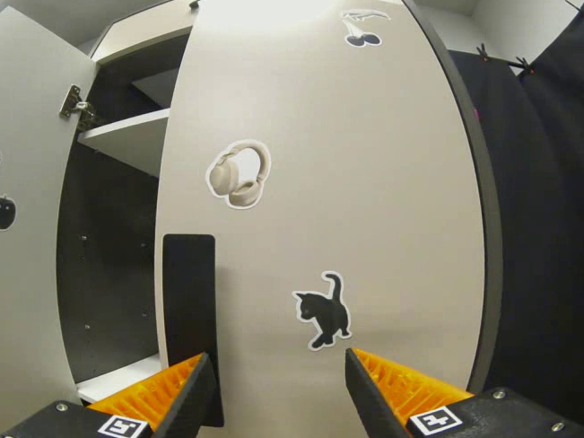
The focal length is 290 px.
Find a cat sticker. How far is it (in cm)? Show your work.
Position in the image: (320, 309)
Edge pixels: (296, 316), (345, 306)
Apparent size = sqrt((345 - 296)**2 + (316 - 306)**2) = 50 px
Actual size ~ 3.6 cm
Depth = focal length * actual size / apparent size = 290 * 3.6 / 50 = 20.9 cm
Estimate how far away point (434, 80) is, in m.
0.213
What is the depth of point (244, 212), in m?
0.222
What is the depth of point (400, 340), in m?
0.181
